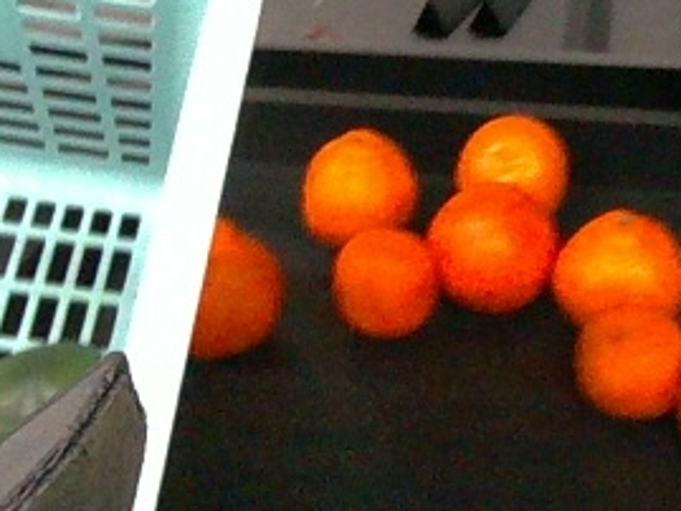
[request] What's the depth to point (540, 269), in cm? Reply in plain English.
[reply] Point (540, 269) appears at a camera distance of 70.8 cm.
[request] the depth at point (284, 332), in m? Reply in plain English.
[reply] Relative to the camera, point (284, 332) sits at a depth of 0.641 m.
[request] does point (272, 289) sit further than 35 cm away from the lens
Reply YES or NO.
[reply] YES
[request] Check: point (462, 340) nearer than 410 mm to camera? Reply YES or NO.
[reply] NO
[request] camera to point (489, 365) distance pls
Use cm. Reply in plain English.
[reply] The estimated depth of point (489, 365) from the camera is 69.4 cm.
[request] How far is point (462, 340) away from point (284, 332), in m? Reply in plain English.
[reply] The actual distance between point (462, 340) and point (284, 332) is close to 0.138 m.
